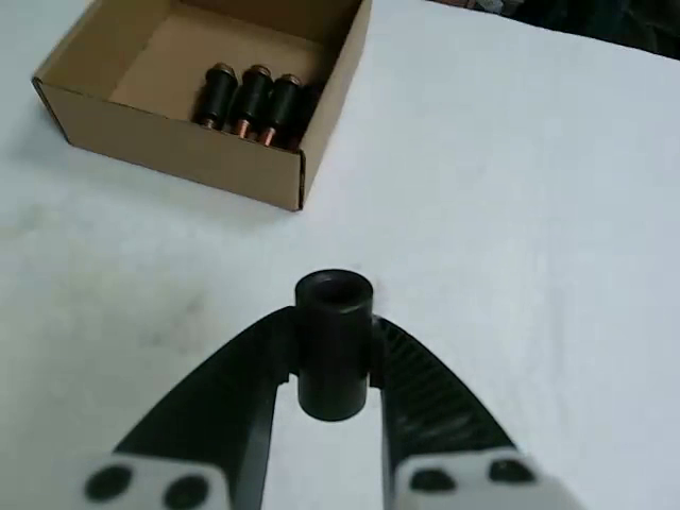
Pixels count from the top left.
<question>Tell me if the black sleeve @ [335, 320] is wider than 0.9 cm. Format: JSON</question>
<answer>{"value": true}</answer>
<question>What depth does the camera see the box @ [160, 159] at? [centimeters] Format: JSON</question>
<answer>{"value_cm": 30.0}</answer>
